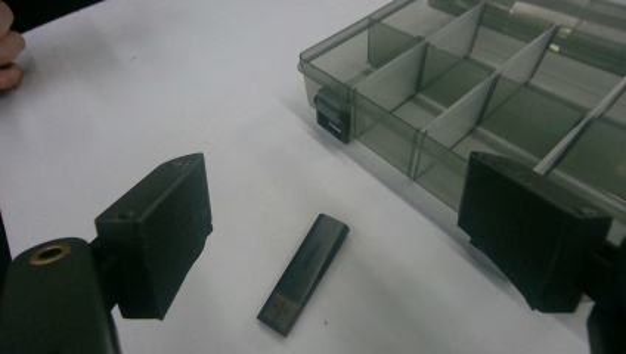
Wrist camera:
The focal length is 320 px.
Please report the distance between the lens and the spot at (x=573, y=183).

roughly 6.8 inches

Please report the distance between the lens and the USB stick at (x=304, y=272).

roughly 6.0 inches

Please report the distance between the lens and the spot at (x=169, y=248).

roughly 2.9 inches

Please report the distance between the lens and the spot at (x=244, y=326).

roughly 5.8 inches

Please report the distance between the lens and the spot at (x=211, y=53).

roughly 11.5 inches

Please report the distance between the lens and the spot at (x=316, y=288).

roughly 6.1 inches

Estimate the distance between the camera and the spot at (x=353, y=126).

roughly 7.7 inches

The spot at (x=219, y=326) is how far from the camera?

roughly 5.9 inches

